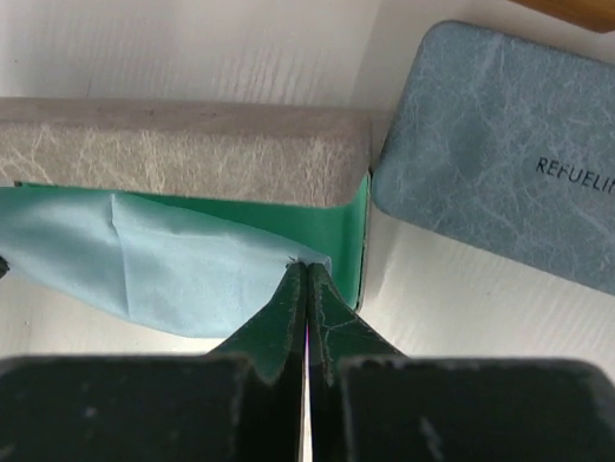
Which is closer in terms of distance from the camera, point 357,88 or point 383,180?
point 383,180

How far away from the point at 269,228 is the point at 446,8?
105 mm

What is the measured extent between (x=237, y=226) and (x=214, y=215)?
0.014m

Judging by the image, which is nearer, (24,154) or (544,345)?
(24,154)

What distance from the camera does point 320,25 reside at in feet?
0.583

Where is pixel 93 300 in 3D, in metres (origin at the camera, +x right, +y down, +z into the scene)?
(-0.084, 0.027, 0.183)

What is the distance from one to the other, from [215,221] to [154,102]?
59 mm

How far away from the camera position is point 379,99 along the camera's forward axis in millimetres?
180

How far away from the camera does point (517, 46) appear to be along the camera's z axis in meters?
0.135

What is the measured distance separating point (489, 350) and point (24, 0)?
25.6 cm

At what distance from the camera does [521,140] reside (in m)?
0.141

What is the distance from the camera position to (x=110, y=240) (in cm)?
17.9

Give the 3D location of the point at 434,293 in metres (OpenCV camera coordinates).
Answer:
(0.054, 0.027, 0.196)

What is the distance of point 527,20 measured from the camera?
16.1cm

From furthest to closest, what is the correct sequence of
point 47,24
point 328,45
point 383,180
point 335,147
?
point 47,24 > point 328,45 > point 383,180 > point 335,147

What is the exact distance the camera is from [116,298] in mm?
184

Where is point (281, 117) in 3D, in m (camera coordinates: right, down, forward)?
(-0.008, -0.037, 0.149)

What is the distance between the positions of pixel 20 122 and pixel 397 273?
14.5 cm

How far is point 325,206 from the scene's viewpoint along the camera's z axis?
0.364ft

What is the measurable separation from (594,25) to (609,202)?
61 millimetres

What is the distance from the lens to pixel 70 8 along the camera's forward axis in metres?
0.199

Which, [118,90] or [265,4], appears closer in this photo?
[265,4]

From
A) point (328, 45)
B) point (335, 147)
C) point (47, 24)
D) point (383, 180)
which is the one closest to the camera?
point (335, 147)
